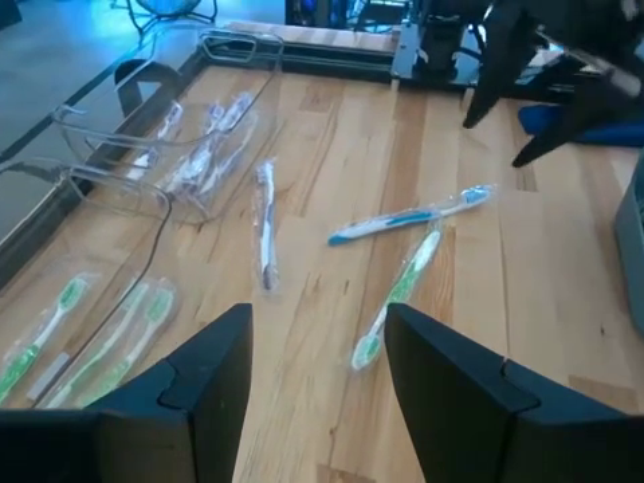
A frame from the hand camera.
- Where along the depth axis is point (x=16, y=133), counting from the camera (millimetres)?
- Maybe 2214 millimetres.
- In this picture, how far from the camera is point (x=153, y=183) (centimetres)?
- I'd estimate 48.3 centimetres.
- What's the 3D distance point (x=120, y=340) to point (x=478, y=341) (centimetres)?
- About 29.8 centimetres, straight-line.
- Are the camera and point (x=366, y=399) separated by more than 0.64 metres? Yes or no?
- No.
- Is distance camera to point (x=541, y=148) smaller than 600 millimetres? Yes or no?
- Yes.
